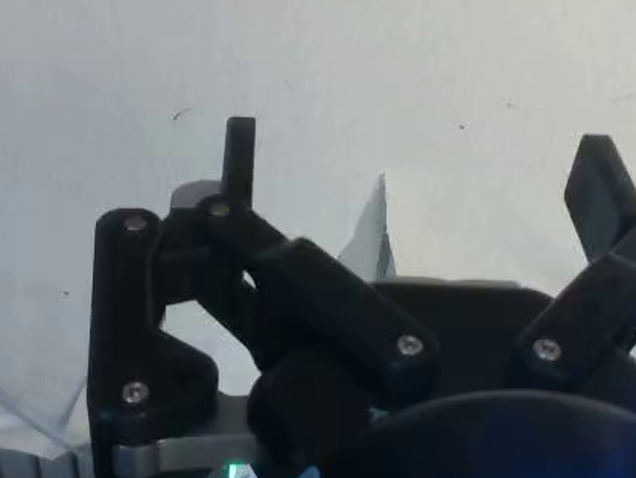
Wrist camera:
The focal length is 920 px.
* **the spot at pixel <315, 111> observed depth:** 64.6 centimeters
* **farthest of the spot at pixel <43, 206> and the spot at pixel <442, 8>:** the spot at pixel <43, 206>
* **Distance (the spot at pixel <442, 8>, the spot at pixel <43, 206>):** 33.2 centimeters
* **the spot at pixel <429, 70> distance from viewpoint:** 62.3 centimeters
* **the spot at pixel <175, 183> camera range:** 69.0 centimeters
